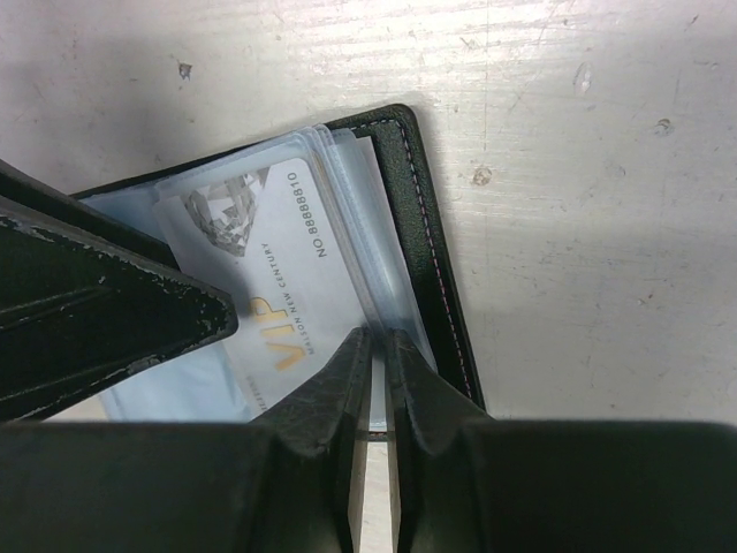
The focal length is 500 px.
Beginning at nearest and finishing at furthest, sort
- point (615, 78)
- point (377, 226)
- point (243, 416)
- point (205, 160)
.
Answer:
point (615, 78) < point (377, 226) < point (205, 160) < point (243, 416)

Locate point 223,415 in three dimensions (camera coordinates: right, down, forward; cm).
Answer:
(-5.2, 5.0, 18.2)

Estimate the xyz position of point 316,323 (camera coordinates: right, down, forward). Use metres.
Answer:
(-0.016, 0.014, 0.152)

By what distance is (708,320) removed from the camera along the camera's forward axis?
0.400 ft

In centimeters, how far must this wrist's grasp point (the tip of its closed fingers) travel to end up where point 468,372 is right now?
3.0

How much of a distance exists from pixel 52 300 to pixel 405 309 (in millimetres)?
90

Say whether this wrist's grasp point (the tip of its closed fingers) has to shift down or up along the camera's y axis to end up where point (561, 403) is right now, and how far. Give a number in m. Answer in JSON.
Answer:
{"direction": "down", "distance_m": 0.019}

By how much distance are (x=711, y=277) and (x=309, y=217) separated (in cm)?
10.4

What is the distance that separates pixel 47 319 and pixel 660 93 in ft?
0.509

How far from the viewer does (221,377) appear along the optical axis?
0.576ft

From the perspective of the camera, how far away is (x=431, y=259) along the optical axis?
0.454 ft

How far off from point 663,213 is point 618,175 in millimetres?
14

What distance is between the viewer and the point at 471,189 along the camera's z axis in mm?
132

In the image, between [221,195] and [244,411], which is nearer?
[221,195]

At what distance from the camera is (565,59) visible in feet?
0.374

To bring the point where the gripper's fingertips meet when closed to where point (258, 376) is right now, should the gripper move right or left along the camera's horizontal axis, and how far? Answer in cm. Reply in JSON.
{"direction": "left", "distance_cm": 3.9}

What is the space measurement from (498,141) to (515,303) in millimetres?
45

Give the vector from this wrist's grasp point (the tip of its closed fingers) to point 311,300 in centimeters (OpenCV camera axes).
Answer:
(-1.9, -1.1, 0.0)

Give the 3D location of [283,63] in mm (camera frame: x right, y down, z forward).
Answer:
(-23, -59, 139)

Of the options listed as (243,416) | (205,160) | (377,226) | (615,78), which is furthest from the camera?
(243,416)

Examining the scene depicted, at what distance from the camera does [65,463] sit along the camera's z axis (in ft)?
0.106

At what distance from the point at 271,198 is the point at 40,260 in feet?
0.189

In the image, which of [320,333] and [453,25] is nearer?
[453,25]

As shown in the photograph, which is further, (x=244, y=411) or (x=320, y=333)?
(x=244, y=411)

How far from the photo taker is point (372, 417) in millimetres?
163

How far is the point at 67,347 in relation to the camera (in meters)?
0.129

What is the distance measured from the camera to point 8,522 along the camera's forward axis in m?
0.030
